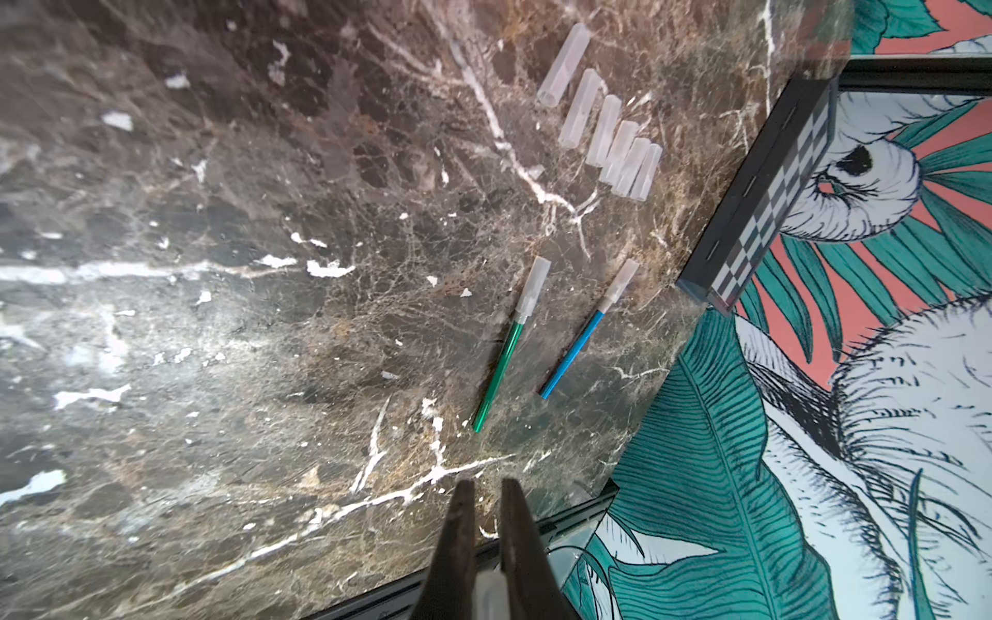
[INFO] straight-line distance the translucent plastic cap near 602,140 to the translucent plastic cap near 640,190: 7.0 centimetres
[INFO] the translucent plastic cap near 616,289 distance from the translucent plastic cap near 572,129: 15.8 centimetres
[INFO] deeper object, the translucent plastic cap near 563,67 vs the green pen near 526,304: the green pen
